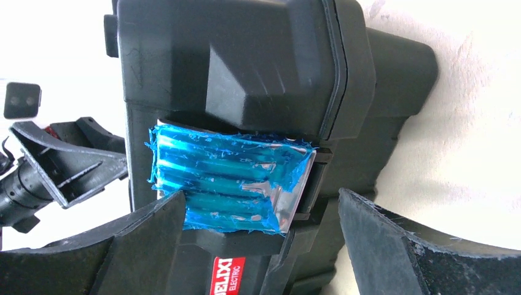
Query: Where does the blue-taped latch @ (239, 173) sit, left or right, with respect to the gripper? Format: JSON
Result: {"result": "left"}
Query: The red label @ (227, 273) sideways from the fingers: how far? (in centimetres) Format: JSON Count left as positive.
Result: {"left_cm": 3.0}
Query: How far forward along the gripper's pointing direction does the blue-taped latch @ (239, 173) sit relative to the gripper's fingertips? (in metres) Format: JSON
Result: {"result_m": 0.006}
